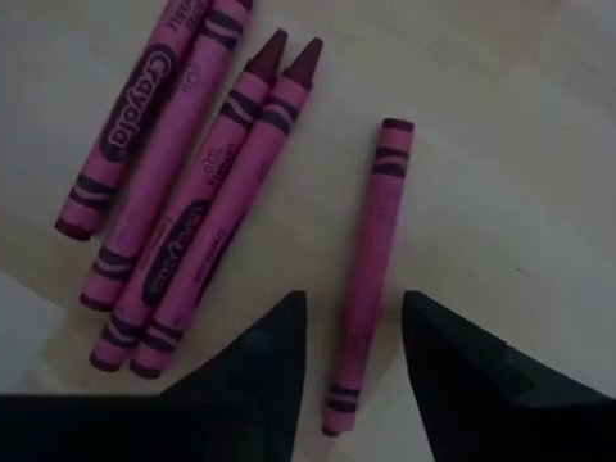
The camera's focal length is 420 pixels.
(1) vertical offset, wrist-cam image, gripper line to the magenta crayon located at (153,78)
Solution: 5.5 cm up
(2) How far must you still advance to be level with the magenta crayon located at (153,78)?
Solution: Roughly 0.7 cm
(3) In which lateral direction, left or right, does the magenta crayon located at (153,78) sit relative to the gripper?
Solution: Left
